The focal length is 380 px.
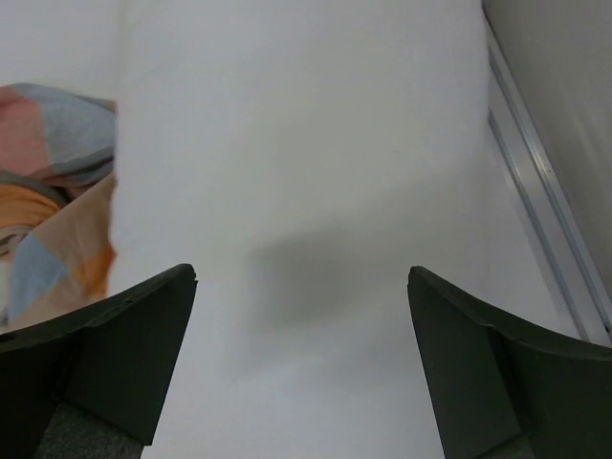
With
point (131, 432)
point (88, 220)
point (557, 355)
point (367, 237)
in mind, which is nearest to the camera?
point (557, 355)

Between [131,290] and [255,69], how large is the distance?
18.7cm

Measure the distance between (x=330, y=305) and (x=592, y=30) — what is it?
0.38 m

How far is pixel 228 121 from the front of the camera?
255 millimetres

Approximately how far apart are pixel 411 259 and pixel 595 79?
31.4 centimetres

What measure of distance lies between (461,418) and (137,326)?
9.0 cm

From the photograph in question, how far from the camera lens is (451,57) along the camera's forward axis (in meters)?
0.25

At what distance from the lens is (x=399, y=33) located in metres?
0.25

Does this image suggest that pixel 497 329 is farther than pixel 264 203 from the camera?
No

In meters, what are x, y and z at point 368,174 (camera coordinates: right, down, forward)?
(0.035, -0.034, 0.242)

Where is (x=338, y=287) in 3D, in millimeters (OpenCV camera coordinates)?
(15, 39, 241)

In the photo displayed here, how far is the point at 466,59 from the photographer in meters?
0.25

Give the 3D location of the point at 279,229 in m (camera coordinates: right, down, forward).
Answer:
(-0.023, 0.001, 0.246)

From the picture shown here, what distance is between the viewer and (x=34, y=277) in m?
0.33

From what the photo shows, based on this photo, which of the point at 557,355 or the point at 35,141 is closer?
the point at 557,355

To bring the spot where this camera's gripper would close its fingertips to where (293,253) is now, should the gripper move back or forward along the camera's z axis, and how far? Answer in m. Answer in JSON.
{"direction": "forward", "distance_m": 0.095}

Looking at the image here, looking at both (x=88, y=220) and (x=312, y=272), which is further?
(x=88, y=220)

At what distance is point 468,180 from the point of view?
0.25 meters

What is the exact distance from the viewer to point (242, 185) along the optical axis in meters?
0.25

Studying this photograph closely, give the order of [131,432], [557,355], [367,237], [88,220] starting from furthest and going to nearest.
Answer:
[88,220] > [367,237] > [131,432] > [557,355]

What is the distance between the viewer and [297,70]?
247 millimetres

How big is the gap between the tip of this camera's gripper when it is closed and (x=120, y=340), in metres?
0.07

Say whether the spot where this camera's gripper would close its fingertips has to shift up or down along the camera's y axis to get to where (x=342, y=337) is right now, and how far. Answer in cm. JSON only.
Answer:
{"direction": "down", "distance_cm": 5.2}

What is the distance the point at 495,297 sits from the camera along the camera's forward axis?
1.295 ft

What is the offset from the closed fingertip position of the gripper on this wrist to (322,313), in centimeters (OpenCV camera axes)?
(1.1, 3.7, 9.4)

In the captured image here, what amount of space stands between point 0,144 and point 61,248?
130 mm

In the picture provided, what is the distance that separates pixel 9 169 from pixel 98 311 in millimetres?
370
